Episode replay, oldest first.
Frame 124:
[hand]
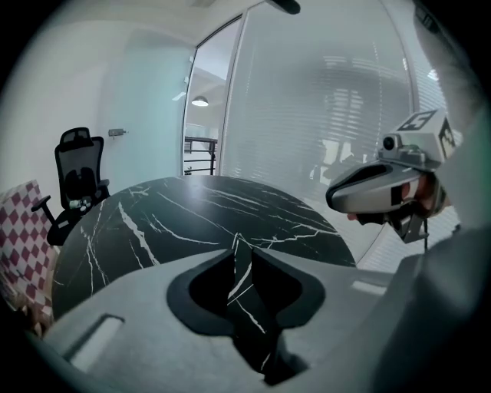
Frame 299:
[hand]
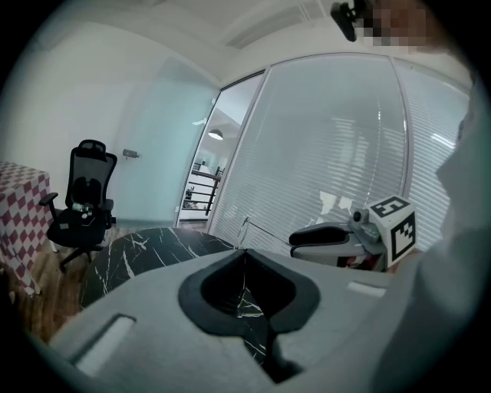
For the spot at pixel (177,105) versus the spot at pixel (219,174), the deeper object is the spot at pixel (219,174).
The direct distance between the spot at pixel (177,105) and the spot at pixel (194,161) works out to 0.844 meters.
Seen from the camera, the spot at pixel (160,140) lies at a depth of 1.203 meters.
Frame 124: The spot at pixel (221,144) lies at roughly 0.859 meters from the camera.
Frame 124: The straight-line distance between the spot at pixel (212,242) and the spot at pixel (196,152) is 2.162 meters.
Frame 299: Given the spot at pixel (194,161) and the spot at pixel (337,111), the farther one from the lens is the spot at pixel (194,161).
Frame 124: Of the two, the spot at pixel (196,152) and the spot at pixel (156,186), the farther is the spot at pixel (196,152).
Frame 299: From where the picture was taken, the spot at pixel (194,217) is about 2.326 meters away.
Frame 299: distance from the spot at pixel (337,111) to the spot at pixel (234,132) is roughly 2.473 meters
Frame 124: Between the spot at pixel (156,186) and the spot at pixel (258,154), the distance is 0.572 meters.
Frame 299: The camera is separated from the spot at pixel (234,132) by 2.587 meters.
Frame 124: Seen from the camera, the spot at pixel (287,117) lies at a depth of 0.528 meters.
